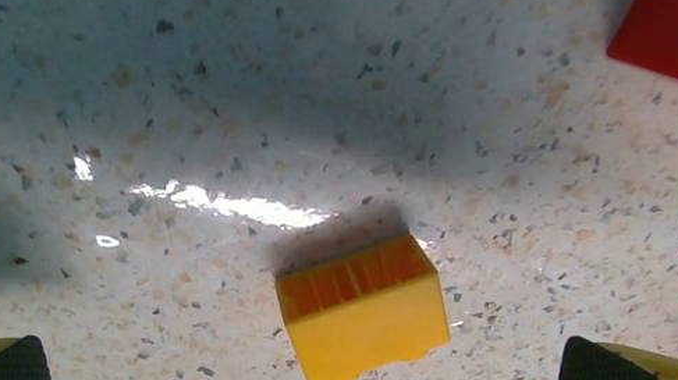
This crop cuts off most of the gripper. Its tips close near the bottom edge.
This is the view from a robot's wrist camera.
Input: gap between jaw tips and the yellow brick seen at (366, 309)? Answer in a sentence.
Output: Measured at the fingertips, my distance to the yellow brick seen at (366, 309) is 21mm.
